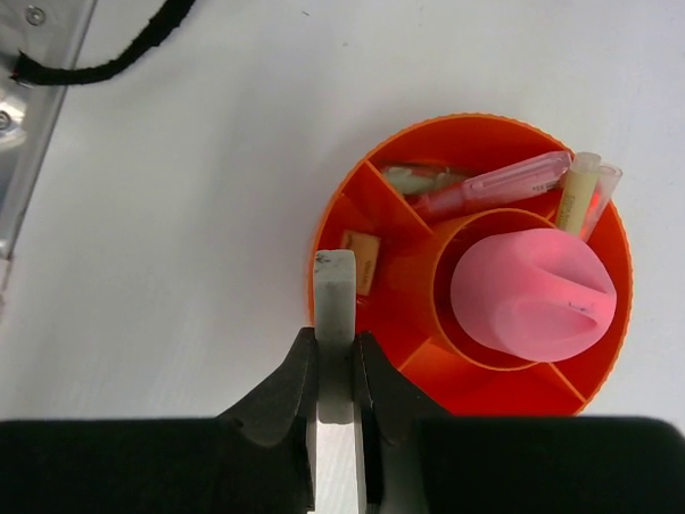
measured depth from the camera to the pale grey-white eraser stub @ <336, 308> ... 12.6 cm
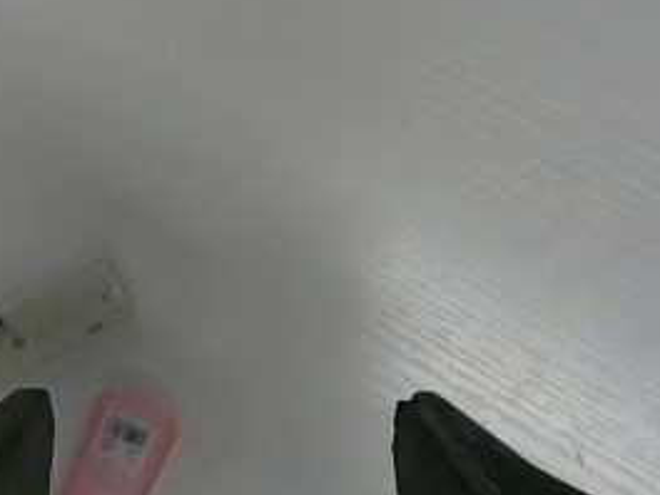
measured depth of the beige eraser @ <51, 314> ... 29.4 cm
